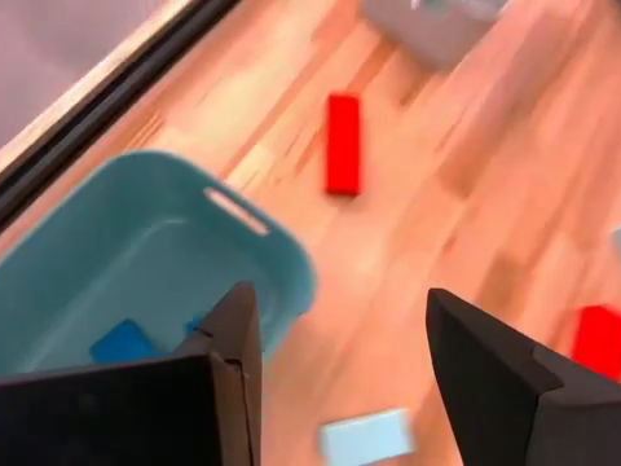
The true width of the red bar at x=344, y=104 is 2.7 centimeters.
